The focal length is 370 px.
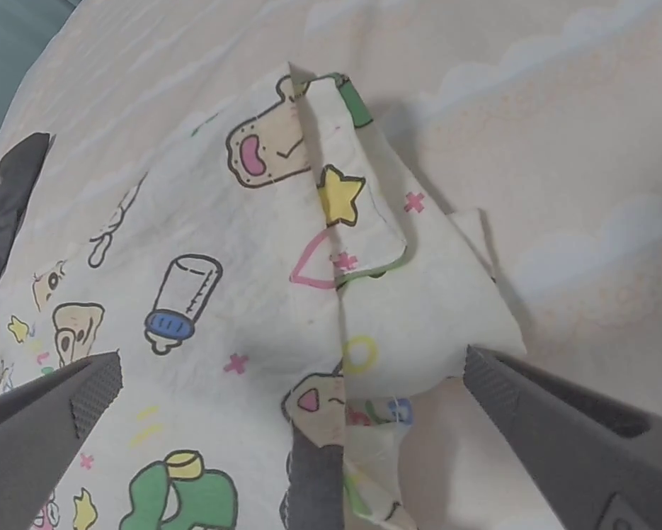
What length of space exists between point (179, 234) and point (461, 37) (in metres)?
0.144

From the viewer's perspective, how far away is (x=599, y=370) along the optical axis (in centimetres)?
9.5

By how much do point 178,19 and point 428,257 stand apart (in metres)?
0.366

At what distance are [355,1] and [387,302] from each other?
15.3 cm

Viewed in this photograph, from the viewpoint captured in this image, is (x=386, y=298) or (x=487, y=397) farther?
(x=386, y=298)

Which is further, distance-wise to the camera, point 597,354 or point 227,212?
point 227,212

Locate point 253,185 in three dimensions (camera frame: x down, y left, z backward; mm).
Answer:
(-27, 27, -121)

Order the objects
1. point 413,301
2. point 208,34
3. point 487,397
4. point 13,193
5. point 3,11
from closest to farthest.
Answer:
point 487,397, point 413,301, point 208,34, point 13,193, point 3,11

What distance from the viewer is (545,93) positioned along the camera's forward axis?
0.382ft

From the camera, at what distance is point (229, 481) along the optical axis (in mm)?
101

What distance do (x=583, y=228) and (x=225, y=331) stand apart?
11.7 centimetres

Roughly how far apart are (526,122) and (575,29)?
48 mm

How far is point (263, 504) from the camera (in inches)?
3.77

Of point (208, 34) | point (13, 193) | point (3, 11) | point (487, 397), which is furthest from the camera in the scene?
point (3, 11)

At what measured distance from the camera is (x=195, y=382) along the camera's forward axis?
115 mm

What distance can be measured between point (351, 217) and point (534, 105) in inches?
3.16

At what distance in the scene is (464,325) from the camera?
0.111 meters

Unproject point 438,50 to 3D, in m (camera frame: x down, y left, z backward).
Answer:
(-0.091, -0.050, -0.141)

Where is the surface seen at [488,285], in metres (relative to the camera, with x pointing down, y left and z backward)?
(0.007, -0.048, -0.112)

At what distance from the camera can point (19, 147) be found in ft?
1.304

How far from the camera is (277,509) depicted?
0.095m

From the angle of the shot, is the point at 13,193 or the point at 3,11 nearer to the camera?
the point at 13,193

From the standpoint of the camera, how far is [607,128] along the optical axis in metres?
0.104
